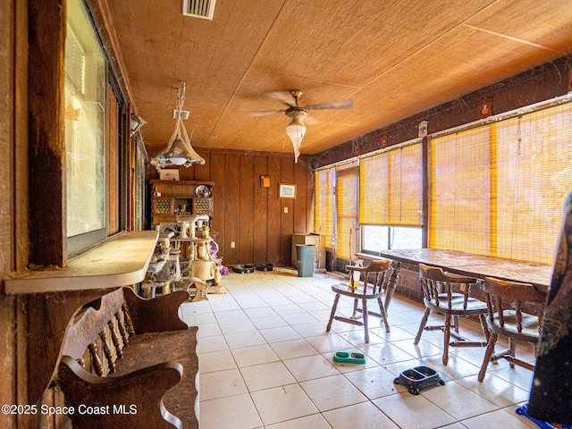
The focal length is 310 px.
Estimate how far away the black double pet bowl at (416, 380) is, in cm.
219.1
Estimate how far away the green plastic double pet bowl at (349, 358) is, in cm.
254.7
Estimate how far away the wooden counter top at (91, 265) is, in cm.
79.4
